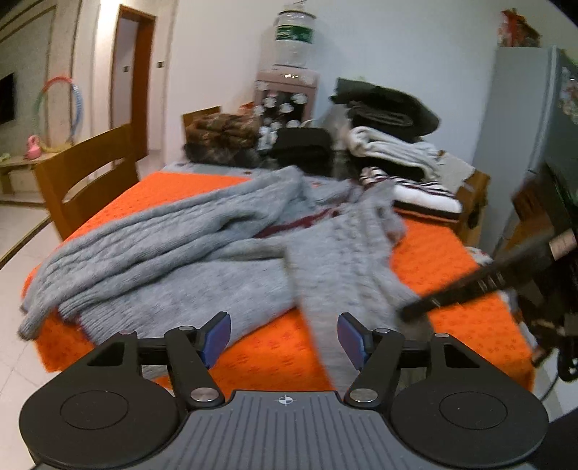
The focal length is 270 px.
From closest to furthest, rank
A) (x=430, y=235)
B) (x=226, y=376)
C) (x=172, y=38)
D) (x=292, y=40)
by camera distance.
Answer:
(x=226, y=376), (x=430, y=235), (x=292, y=40), (x=172, y=38)

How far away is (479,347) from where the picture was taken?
284 millimetres

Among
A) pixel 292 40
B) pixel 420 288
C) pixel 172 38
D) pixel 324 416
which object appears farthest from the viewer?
pixel 172 38

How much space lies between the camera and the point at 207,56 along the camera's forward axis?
3.617ft

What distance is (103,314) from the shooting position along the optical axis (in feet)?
0.757

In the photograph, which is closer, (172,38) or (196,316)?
(196,316)

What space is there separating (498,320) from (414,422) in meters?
0.436

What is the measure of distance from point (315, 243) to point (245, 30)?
131.9 cm

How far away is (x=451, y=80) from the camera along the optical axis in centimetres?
107.3

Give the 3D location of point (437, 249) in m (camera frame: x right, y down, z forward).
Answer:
(0.319, -0.005, 0.502)

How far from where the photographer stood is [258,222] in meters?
0.389

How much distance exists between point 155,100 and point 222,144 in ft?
10.564

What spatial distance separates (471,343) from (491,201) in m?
1.292

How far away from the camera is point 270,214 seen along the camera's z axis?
425 millimetres

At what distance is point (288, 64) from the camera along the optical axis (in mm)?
1033

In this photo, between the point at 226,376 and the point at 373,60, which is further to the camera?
the point at 373,60

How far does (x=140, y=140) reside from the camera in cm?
321.1

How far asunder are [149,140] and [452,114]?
3612mm

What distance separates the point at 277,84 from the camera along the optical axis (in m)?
1.011

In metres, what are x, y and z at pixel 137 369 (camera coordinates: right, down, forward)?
(-0.043, 0.034, 0.065)

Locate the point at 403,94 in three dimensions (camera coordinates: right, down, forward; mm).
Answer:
(353, -467, 647)

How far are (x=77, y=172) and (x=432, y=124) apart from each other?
39.45 inches

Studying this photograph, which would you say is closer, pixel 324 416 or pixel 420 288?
pixel 324 416
